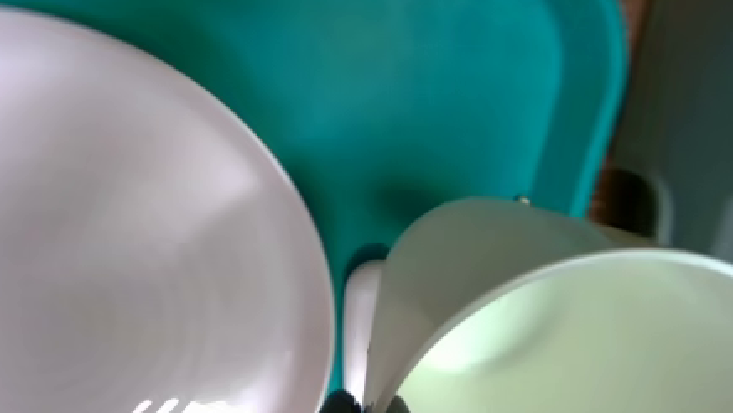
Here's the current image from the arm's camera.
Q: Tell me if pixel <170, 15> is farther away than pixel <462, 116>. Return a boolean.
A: false
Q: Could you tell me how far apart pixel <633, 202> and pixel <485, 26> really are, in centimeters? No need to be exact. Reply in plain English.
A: I get 9 centimeters.
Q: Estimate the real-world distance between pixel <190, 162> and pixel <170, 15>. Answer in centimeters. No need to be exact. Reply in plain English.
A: 4 centimeters or so.
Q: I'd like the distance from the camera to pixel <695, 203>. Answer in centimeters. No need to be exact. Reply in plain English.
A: 18 centimeters from the camera.
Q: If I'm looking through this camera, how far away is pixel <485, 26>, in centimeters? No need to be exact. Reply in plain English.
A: It's 19 centimeters away.
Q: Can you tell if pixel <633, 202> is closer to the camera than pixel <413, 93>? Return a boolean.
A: false
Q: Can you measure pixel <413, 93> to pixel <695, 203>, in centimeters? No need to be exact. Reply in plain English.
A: Best guess: 10 centimeters.
